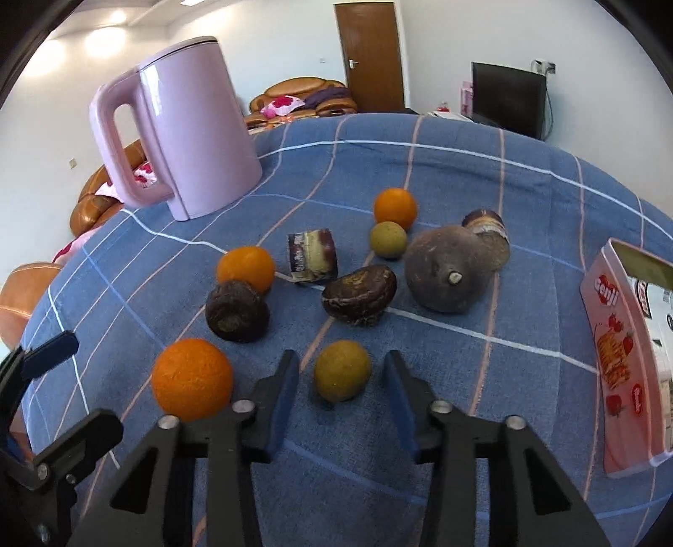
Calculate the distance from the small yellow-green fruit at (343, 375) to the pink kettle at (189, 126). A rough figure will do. 28 centimetres.
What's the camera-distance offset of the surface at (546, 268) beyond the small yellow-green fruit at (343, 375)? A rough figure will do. 4 centimetres.
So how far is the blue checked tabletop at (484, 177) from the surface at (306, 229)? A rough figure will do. 17 centimetres.
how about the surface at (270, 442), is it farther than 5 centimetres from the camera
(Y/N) Y.
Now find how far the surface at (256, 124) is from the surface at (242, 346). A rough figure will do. 327 centimetres.
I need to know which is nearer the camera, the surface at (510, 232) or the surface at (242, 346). The surface at (242, 346).
